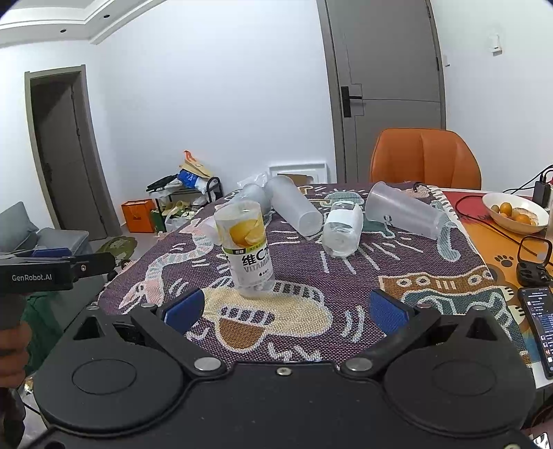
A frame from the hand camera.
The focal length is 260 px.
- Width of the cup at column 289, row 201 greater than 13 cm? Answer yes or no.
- no
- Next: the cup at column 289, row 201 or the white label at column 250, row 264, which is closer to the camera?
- the white label
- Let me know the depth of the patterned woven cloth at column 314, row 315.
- 30.4 cm
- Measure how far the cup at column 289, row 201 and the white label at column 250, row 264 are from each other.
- 22.8 cm
